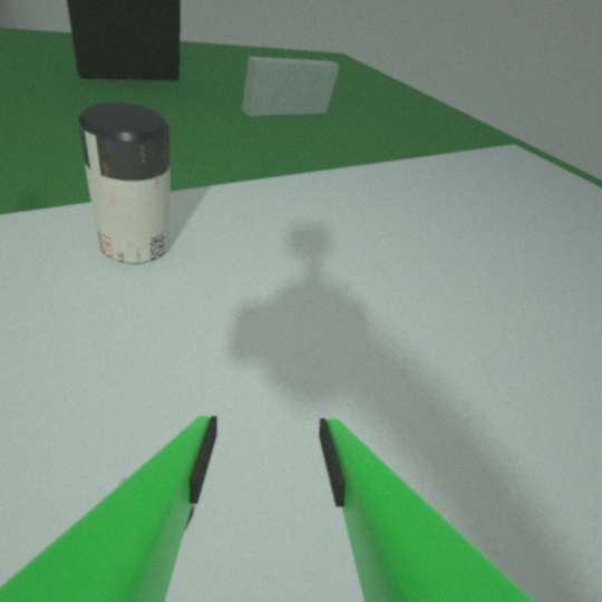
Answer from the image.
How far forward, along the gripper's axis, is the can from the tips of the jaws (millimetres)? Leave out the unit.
171
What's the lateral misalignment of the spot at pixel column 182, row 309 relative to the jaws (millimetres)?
left by 76
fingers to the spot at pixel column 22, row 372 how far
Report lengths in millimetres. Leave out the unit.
207
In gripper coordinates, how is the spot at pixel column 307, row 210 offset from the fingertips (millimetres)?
right by 47, up by 105, forward by 367
